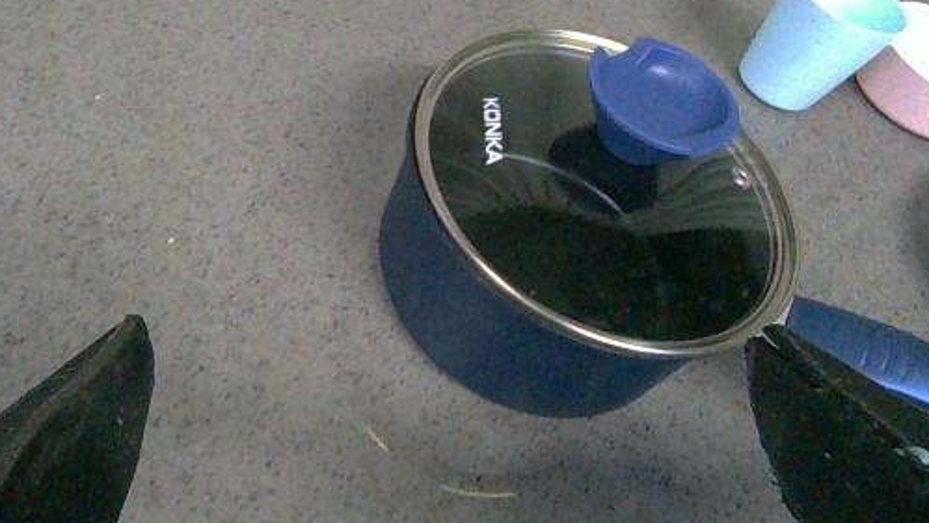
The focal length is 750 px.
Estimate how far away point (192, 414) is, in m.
0.296
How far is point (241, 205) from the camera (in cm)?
36.5
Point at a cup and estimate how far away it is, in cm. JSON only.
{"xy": [833, 17], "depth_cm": 45.9}
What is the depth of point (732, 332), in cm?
28.3
